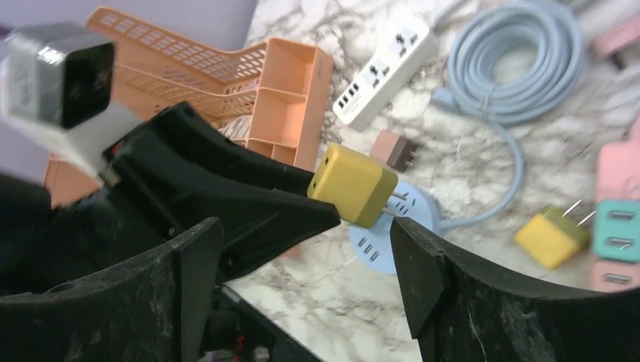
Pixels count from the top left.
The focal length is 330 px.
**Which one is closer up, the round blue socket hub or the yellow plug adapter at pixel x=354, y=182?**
The yellow plug adapter

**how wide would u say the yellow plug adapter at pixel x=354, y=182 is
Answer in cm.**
4.7 centimetres

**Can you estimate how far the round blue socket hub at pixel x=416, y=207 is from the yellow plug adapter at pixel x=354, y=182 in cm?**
18.5 centimetres

